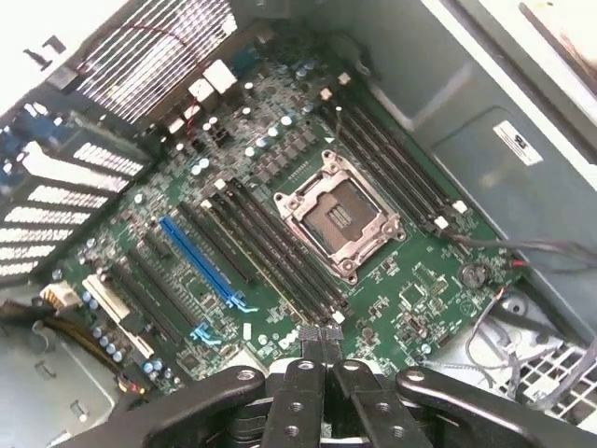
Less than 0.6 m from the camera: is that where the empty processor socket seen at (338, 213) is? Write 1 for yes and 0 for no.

1

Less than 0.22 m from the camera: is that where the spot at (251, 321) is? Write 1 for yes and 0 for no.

0

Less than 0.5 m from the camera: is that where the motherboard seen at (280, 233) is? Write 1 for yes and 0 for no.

1

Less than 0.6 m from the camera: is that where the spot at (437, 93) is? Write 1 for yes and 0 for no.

1

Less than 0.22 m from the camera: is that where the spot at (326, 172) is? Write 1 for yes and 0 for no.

0

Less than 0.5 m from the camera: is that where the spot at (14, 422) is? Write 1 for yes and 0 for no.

1

